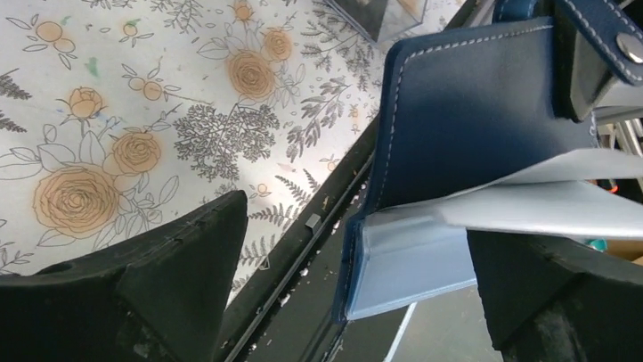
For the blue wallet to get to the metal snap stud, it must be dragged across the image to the right.
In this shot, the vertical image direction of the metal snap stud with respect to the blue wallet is up.
